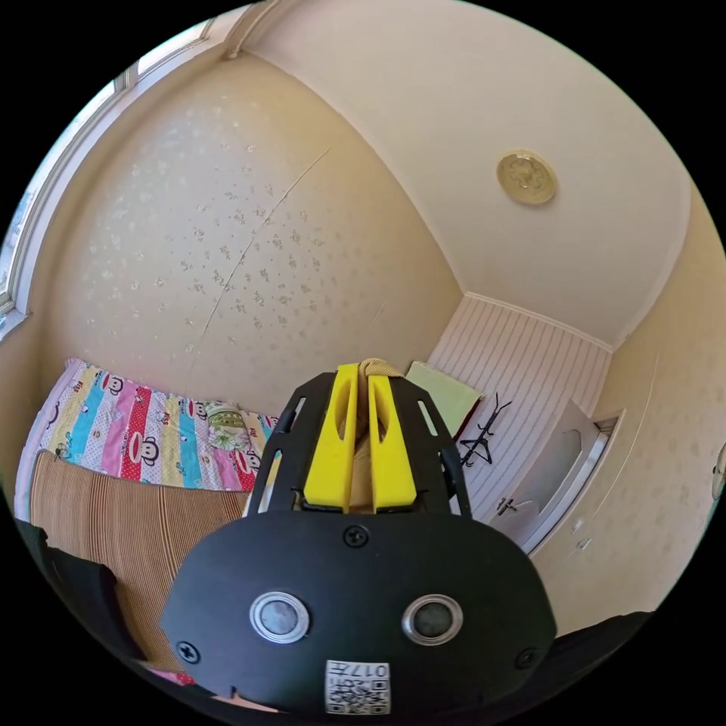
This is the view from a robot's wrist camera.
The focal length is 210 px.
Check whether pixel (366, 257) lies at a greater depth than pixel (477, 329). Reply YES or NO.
NO.
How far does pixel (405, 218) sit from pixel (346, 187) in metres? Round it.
As the crow flies, pixel (346, 187) to pixel (405, 218) is 0.7 m.
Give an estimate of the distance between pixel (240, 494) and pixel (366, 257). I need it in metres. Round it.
The Euclidean distance from pixel (240, 494) to pixel (366, 257) measures 1.8 m.
